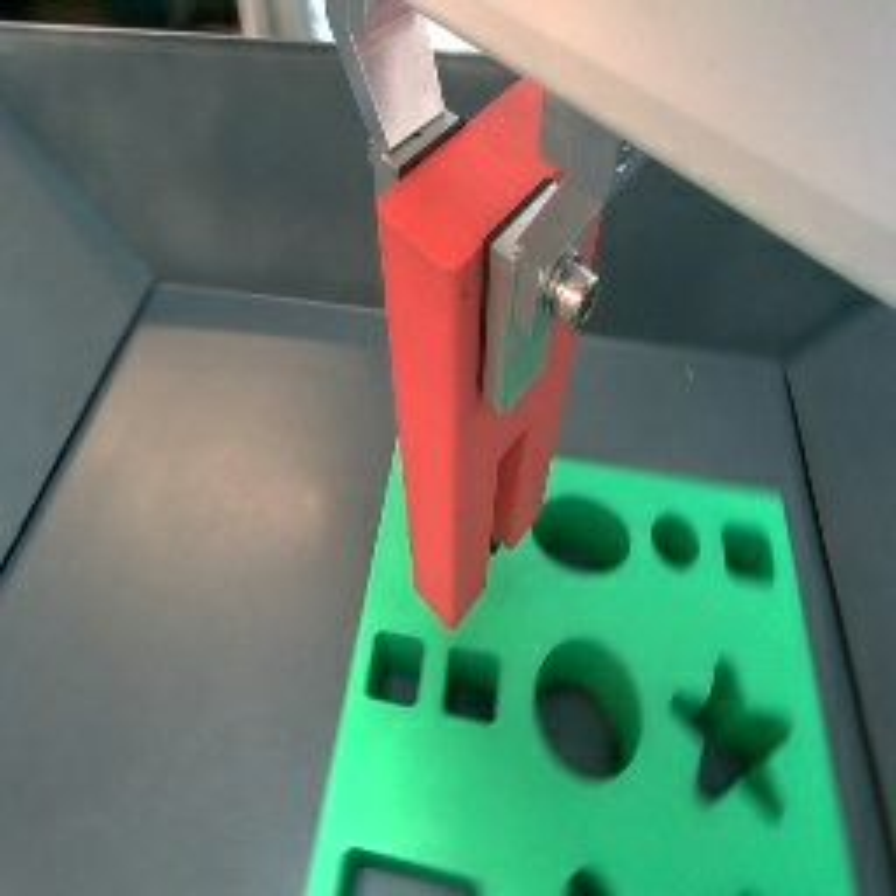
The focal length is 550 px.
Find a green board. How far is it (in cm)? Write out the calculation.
Location: (628, 705)
Opposite edges: (351, 677), (813, 677)
Size in the image = 813 - 351 = 462 px
Real size ~ 22.9 cm
Depth = focal length * real size / size in the image = 550 * 22.9 / 462 = 27.3 cm
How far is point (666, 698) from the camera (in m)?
0.264
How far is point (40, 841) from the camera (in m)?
0.286
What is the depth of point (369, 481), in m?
0.385
